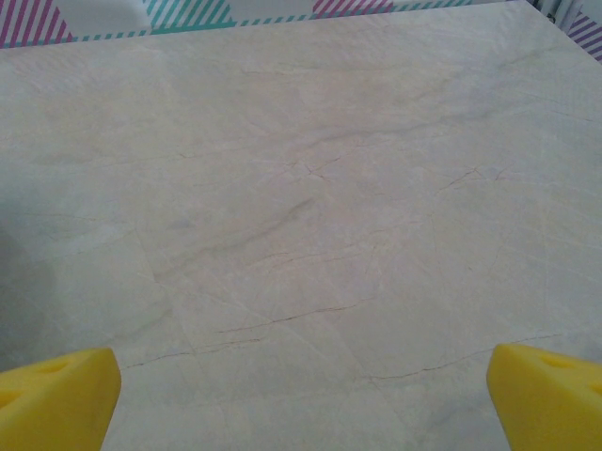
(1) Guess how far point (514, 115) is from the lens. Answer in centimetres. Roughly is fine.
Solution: Its depth is about 25cm.
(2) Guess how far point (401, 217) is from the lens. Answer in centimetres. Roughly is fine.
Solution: Its depth is about 20cm.
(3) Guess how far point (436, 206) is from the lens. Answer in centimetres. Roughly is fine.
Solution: Its depth is about 21cm.
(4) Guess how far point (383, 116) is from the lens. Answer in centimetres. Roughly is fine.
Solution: Its depth is about 26cm.
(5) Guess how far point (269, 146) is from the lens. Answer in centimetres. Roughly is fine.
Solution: Its depth is about 25cm.
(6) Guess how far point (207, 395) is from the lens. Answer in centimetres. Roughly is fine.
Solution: Its depth is about 15cm.
